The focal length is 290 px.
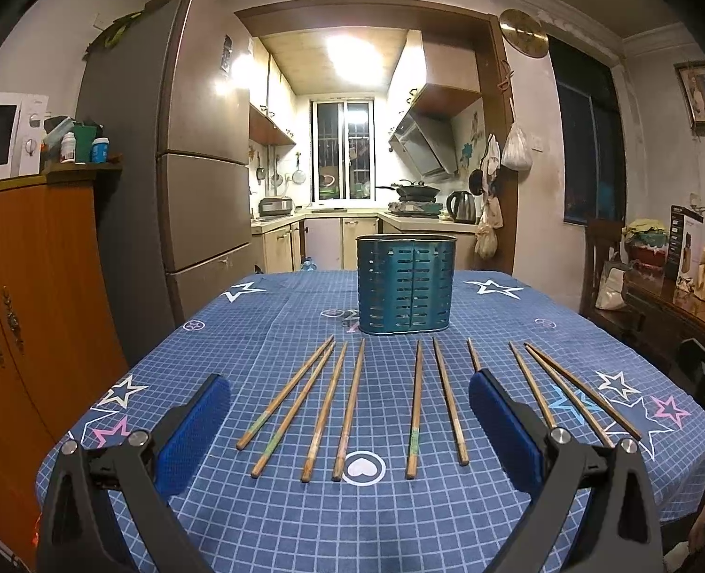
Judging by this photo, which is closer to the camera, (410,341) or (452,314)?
(410,341)

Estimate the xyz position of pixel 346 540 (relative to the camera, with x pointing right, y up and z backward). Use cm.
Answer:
(-0.4, -16.0, -13.0)

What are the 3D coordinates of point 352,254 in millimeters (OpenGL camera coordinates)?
(-2, 351, -3114)

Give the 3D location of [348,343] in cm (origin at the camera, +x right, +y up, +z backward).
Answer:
(-0.6, -8.0, -40.0)

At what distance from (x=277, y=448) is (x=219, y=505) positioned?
0.075 m

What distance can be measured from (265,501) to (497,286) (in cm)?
67.0

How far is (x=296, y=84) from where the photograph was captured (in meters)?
2.640

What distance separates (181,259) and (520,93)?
68.62 inches

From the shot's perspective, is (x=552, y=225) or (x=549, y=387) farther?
(x=552, y=225)

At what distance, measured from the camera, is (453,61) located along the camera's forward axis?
1.299 metres

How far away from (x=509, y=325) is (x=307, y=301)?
38.4 centimetres

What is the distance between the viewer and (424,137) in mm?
1989

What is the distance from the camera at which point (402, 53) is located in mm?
1828

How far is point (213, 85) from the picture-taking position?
0.738m

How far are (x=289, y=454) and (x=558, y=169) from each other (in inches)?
69.88

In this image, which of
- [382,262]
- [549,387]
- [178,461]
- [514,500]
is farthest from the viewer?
[382,262]

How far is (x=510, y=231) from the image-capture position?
4.414ft

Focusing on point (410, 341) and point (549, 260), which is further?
point (549, 260)

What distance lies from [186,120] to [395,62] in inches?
94.11

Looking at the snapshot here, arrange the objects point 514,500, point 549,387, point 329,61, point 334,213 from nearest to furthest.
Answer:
point 514,500
point 549,387
point 329,61
point 334,213

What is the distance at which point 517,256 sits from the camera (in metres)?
1.355

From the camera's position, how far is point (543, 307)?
504mm

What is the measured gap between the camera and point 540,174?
1.232 m
